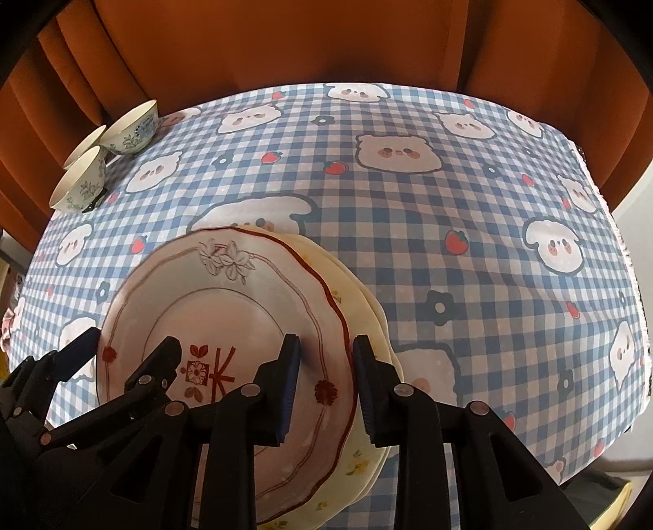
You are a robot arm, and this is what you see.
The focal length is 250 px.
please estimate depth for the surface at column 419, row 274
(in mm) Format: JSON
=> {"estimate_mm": 186}
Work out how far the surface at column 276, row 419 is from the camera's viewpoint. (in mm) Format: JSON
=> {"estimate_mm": 68}
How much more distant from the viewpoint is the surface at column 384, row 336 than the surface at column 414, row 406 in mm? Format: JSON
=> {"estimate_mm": 57}
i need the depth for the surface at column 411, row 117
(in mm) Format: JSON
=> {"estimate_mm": 291}
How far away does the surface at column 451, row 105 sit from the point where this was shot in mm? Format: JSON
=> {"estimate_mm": 307}
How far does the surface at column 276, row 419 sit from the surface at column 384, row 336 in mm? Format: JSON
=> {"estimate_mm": 74}
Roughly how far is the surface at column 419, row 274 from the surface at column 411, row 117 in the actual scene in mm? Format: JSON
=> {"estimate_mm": 257}
